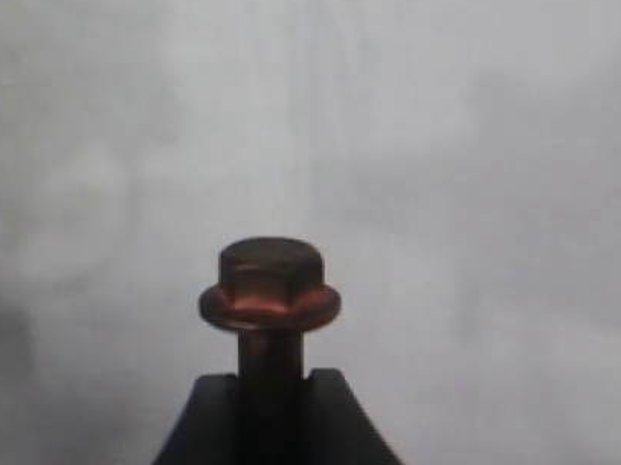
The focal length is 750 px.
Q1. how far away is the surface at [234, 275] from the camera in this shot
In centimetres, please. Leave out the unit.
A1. 9.9

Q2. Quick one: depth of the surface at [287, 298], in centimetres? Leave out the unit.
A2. 9.8

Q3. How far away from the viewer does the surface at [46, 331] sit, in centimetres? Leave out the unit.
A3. 26.3

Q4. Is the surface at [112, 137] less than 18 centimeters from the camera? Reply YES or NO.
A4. NO.

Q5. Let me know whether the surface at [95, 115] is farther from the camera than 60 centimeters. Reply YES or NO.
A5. NO.

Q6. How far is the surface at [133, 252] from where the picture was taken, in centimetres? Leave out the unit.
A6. 26.0

